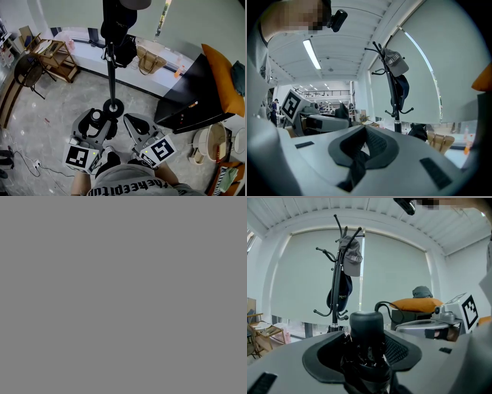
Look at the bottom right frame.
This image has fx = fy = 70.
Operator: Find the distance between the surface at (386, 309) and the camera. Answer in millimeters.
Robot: I'd estimate 1090 millimetres.
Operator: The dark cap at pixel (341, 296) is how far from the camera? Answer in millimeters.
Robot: Roughly 470 millimetres from the viewpoint.
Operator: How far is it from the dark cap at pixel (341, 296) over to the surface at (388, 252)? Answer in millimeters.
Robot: That's roughly 1289 millimetres.
